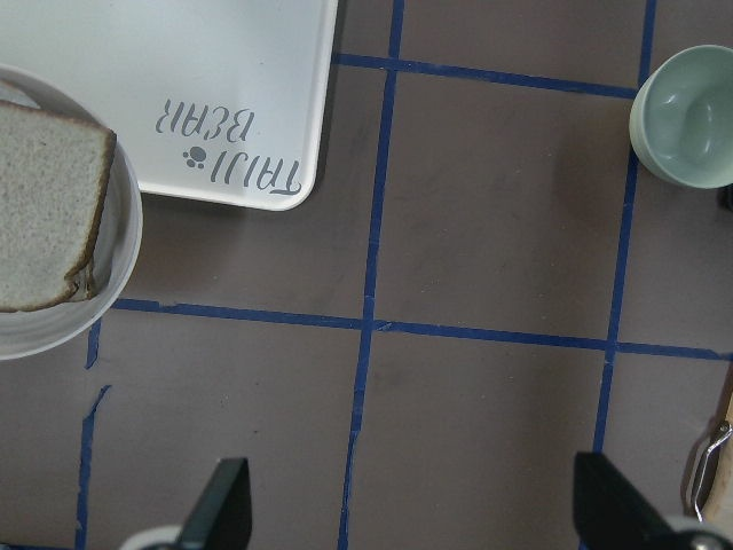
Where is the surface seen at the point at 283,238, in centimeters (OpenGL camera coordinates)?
(-8.3, 3.0, -48.8)

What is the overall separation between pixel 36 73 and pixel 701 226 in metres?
0.632

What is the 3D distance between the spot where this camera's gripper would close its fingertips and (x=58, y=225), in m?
0.281

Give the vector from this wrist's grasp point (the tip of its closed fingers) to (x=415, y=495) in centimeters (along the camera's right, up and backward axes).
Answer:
(3.0, -15.7, -35.4)

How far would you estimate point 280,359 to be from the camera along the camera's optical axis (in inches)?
19.49

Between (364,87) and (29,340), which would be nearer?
(29,340)

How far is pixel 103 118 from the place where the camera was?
46.9cm

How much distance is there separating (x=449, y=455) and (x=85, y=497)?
343 millimetres

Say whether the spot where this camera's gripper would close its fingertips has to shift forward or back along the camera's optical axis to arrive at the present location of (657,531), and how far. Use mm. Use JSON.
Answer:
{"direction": "back", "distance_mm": 50}

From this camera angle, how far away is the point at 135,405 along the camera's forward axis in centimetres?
48.5

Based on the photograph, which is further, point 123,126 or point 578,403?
point 578,403

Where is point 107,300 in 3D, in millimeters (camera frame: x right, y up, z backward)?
(-180, -20, -357)

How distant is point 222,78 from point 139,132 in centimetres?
8.9

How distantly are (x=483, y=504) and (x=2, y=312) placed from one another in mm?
439

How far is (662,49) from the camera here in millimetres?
500

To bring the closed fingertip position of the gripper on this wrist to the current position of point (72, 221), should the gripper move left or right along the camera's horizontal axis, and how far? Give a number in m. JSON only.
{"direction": "left", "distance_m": 0.198}

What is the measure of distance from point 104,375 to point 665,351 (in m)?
0.535

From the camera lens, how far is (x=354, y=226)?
49.2cm

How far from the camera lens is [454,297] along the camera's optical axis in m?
0.503

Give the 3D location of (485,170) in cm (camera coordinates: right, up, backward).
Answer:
(10.5, 9.5, -49.7)

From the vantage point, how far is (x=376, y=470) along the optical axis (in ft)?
1.669

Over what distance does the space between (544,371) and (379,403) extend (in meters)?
0.163

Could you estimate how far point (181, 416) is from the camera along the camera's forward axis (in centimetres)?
49.0

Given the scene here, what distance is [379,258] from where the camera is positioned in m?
0.495

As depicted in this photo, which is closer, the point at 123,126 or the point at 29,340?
the point at 29,340
